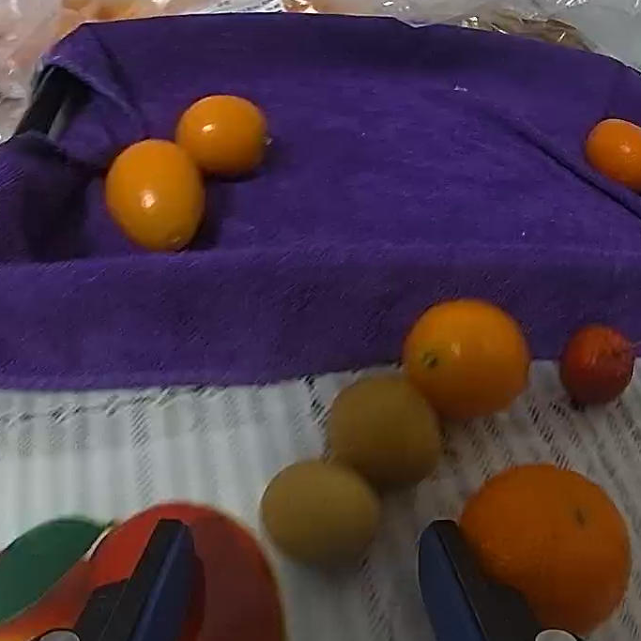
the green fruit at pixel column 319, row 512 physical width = 2.5 cm.
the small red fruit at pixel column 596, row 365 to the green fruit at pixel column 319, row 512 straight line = 9.1 cm.
